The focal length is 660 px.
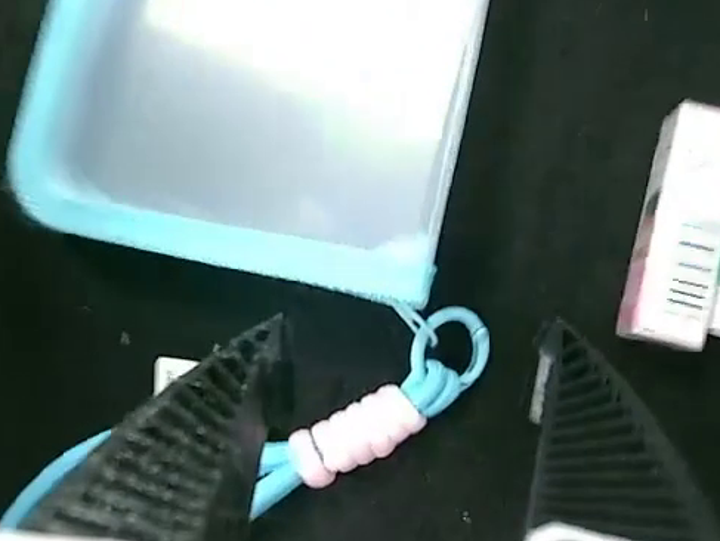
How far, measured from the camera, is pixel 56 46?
0.194 metres

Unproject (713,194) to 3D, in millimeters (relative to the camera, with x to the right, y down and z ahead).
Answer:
(89, -19, 169)

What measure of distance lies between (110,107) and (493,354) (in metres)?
0.137

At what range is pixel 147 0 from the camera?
0.688 ft

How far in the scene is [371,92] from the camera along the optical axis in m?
0.197

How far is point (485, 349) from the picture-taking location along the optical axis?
181mm

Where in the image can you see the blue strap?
[55, 470]

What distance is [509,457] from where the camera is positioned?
179mm

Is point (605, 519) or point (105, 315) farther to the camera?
point (105, 315)

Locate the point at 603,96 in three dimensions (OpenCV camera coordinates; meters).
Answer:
(0.071, -0.050, 0.192)

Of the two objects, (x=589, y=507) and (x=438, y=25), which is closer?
(x=589, y=507)

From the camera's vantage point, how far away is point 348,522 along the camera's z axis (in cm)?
18.1

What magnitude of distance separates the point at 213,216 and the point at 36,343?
0.065 metres

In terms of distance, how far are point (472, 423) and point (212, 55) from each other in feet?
0.440

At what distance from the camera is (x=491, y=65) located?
19.8cm

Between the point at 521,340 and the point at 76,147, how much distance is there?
14.2 cm

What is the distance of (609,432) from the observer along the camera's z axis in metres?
0.100
